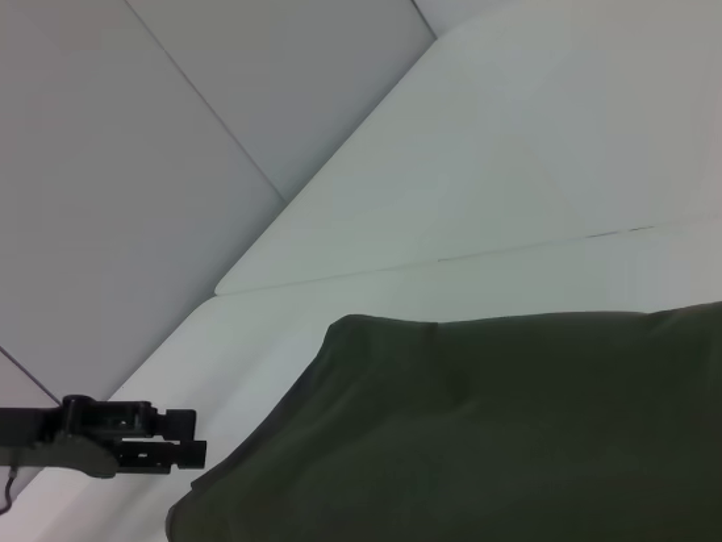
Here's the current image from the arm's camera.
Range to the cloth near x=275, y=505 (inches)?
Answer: It's 19.8 in away.
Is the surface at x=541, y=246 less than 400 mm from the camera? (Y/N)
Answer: N.
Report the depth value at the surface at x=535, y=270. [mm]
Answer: About 541 mm from the camera.
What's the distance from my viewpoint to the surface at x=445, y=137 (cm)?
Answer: Its depth is about 89.5 cm.
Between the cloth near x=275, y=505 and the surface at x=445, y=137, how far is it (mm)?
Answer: They're about 514 mm apart.
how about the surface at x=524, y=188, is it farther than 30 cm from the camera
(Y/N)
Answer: Y.
